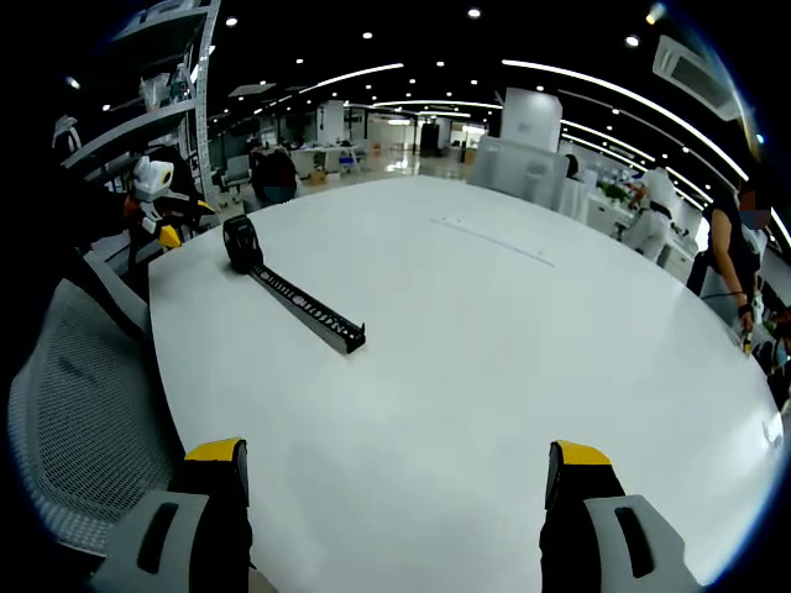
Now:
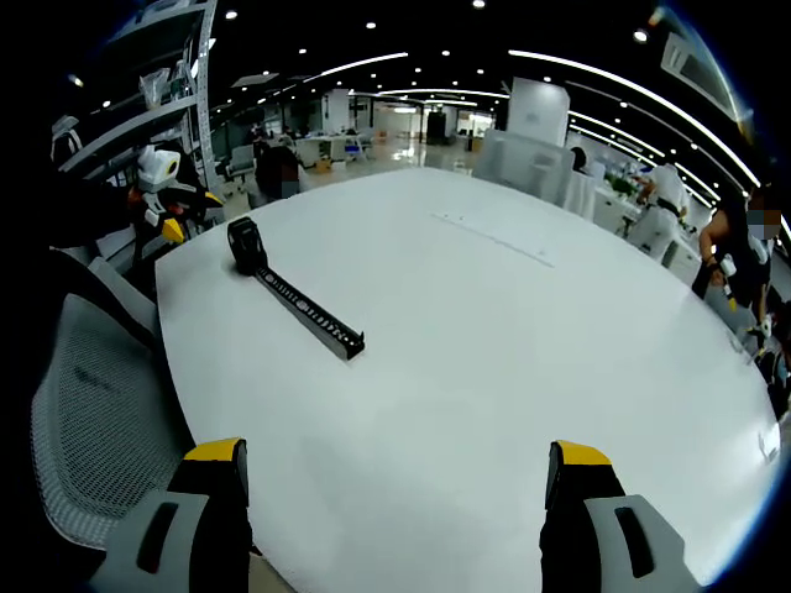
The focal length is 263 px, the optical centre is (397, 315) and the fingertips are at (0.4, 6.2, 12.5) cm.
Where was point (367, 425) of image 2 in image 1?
[366, 423]
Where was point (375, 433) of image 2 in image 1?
[377, 430]
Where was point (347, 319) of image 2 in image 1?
[346, 314]
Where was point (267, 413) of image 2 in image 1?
[261, 410]
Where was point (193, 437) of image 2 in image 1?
[178, 433]
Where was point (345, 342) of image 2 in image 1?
[344, 336]
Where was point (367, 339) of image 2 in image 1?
[368, 332]
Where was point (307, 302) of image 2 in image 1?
[304, 297]
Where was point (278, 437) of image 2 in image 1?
[272, 436]
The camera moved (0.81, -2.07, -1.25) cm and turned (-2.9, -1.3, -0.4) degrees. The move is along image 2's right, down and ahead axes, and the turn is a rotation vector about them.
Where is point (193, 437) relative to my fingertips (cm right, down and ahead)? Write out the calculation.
In image 1: (178, 433)
Lens distortion: too large to triangulate
Estimated depth ≈ 17.8 cm
Right of the camera ≈ -20.0 cm
Down from the camera ≈ 12.0 cm
Offset = (right, down, depth) - fingertips = (-20.0, 12.0, 17.8) - (0.4, 6.2, 12.5) = (-20.4, 5.8, 5.3) cm
Would closing now pinch that exact spot? no
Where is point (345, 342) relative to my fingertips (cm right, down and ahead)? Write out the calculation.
In image 1: (344, 336)
Lens distortion: small
Corrected for the turn = (344, 336) rotated by (2.9, 1.3, 0.4) degrees = (350, 322)
Shift in y = 322 - 342 = -20 px
Pixels from centre = 322 - 315 = 7 px
Depth = (focal length * move down - pixels from centre * move ahead) / shift = (263 * (-2.07) - 7 * (-1.25)) / (-20) = (-544.41 - (-8.75)) / (-20) = -535.66 / (-20) = 26.8 cm
Right of the camera = (x - centre x) * depth / focal length = (345 - 397) * 26.8 / 263 = -5.3 cm
Down from the camera = (y - centre y) * depth / focal length = (342 - 315) * 26.8 / 263 = 2.8 cm
Offset = (right, down, depth) - fingertips = (-5.3, 2.8, 26.8) - (0.4, 6.2, 12.5) = (-5.7, -3.4, 14.3) cm
Would closing now pinch that exact spot? no
